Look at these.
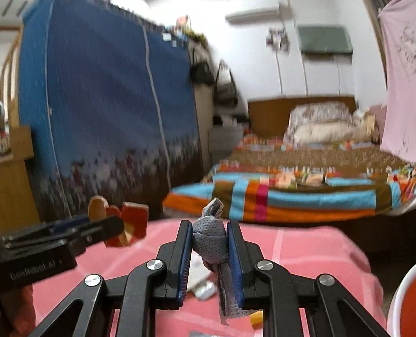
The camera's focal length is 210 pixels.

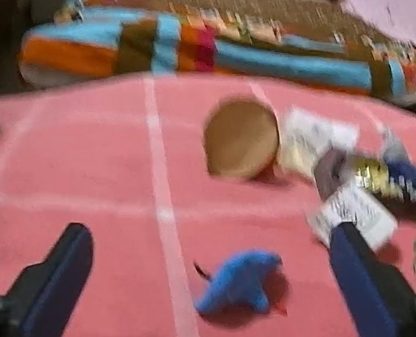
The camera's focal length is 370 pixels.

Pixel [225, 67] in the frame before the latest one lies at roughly 2.5 m from the camera.
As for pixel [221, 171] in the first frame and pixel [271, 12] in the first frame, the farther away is pixel [271, 12] in the first frame.
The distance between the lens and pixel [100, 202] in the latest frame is 0.2 m.
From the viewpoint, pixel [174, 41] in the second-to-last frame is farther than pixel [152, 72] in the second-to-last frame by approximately 0.3 m.
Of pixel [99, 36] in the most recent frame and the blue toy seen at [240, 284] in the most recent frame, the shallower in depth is the blue toy seen at [240, 284] in the most recent frame.
